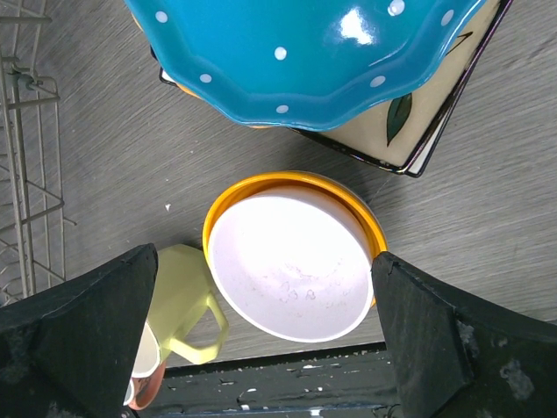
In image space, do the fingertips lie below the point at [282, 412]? No.
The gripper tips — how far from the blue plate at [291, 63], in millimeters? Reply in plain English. 117 millimetres, roughly.
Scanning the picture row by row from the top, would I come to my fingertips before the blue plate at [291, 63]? No.
